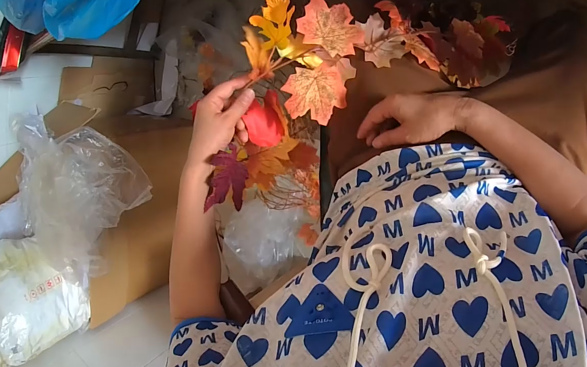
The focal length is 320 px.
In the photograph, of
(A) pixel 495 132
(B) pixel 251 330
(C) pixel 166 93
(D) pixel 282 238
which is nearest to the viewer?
(B) pixel 251 330

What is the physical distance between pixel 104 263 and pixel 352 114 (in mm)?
800

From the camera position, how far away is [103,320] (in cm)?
93.4

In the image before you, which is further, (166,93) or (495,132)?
(166,93)

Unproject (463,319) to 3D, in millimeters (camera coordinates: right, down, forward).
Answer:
(113, 92, 176)

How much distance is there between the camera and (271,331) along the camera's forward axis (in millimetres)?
240

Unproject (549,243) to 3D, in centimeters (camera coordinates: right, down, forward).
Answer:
(20.1, 4.3, 18.6)

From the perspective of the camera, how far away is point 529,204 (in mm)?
236

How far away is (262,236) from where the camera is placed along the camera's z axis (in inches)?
42.96

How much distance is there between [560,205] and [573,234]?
0.035 metres

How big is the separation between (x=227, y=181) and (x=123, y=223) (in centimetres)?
64.1

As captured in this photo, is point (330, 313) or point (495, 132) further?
point (495, 132)

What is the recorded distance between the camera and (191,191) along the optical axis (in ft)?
1.289

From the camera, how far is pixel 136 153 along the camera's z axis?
1.052 m

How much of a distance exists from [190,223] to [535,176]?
1.326 ft

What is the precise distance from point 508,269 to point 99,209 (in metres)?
0.871

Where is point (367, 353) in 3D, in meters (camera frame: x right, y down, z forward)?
(0.044, 0.108, 0.176)

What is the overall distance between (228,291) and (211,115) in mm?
232

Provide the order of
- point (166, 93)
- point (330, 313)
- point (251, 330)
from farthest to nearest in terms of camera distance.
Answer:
point (166, 93) → point (251, 330) → point (330, 313)

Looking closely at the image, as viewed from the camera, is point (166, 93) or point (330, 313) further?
point (166, 93)

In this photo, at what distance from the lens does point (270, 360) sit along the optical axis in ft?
0.717

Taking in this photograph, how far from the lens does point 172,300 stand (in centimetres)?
37.3

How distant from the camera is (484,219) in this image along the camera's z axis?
244 millimetres
